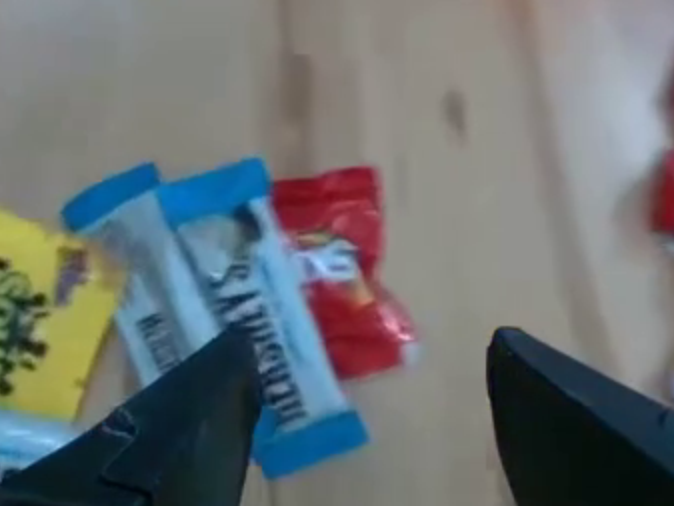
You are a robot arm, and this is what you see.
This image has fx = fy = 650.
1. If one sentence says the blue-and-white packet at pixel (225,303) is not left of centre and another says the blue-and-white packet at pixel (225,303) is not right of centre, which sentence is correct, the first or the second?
the second
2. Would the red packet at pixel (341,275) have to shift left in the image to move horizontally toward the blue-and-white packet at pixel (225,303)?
yes
